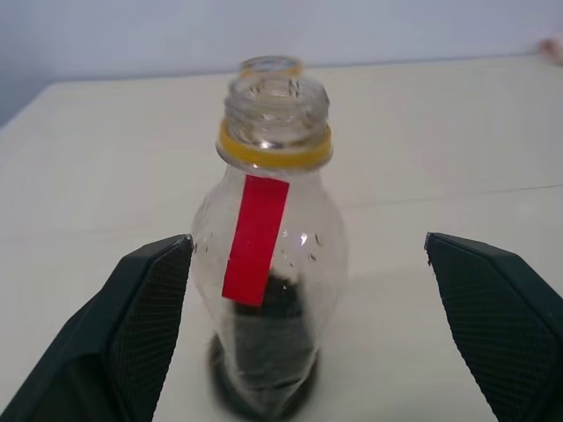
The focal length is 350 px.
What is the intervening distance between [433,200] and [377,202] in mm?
51

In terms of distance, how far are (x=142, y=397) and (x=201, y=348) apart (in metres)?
0.141

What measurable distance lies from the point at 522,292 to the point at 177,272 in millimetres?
76

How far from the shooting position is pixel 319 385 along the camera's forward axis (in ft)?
0.597

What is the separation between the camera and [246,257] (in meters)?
0.107

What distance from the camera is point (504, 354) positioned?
2.72 inches

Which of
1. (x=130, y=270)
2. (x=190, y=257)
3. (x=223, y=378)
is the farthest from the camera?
(x=223, y=378)

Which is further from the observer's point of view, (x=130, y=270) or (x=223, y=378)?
(x=223, y=378)

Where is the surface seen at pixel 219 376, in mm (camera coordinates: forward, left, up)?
(188, 35, -88)

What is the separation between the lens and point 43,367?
5.6 centimetres

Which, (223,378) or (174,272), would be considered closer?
(174,272)

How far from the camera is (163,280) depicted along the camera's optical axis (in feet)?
0.258

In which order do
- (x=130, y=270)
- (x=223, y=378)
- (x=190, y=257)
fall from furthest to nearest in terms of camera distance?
(x=223, y=378) → (x=190, y=257) → (x=130, y=270)

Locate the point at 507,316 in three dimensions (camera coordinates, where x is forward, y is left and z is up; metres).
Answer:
(0.068, -0.044, -0.020)

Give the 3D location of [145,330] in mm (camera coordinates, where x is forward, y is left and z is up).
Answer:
(69, 27, -23)

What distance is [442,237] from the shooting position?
3.77 inches

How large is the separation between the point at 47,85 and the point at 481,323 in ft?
2.249

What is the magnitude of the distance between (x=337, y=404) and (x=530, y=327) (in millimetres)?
135

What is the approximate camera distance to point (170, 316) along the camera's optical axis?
0.270 ft

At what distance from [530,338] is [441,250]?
0.035m

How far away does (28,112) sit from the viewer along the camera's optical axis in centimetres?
49.7

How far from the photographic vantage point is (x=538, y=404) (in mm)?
61
